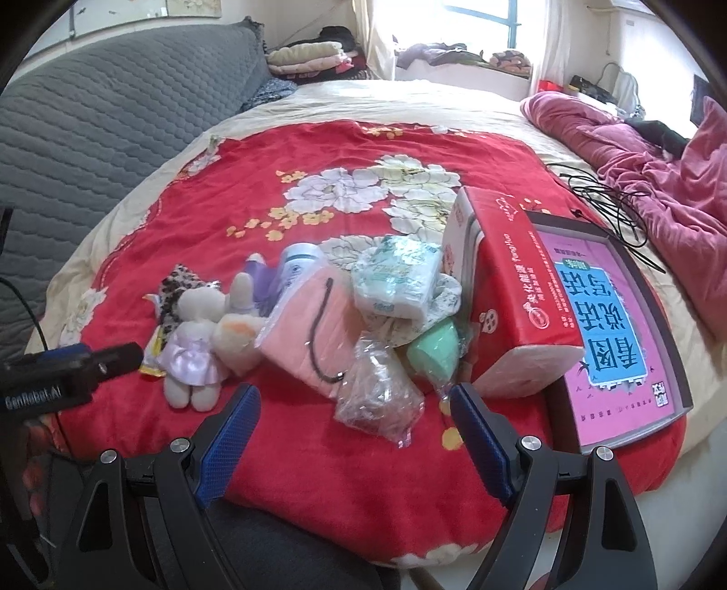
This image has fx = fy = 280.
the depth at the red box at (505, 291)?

Close to 16.8cm.

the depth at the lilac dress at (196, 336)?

Close to 19.4cm.

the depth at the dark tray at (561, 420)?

Close to 16.8cm.

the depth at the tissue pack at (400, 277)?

Close to 19.7cm.

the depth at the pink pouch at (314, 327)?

Close to 19.7cm.

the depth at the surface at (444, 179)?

Close to 41.9cm.

